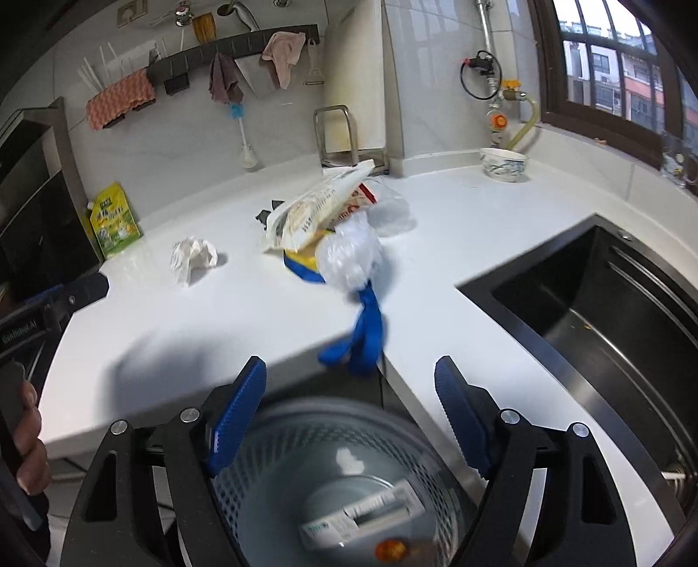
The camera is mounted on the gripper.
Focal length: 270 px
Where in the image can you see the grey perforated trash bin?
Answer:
column 279, row 445
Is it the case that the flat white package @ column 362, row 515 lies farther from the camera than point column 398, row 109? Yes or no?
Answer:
No.
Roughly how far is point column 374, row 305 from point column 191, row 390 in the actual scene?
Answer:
168 mm.
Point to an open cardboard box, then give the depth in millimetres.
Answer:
I don't see the open cardboard box anywhere in the frame.
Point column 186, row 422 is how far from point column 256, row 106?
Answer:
705 mm.
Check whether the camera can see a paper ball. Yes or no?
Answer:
Yes.
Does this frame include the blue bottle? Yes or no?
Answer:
No.
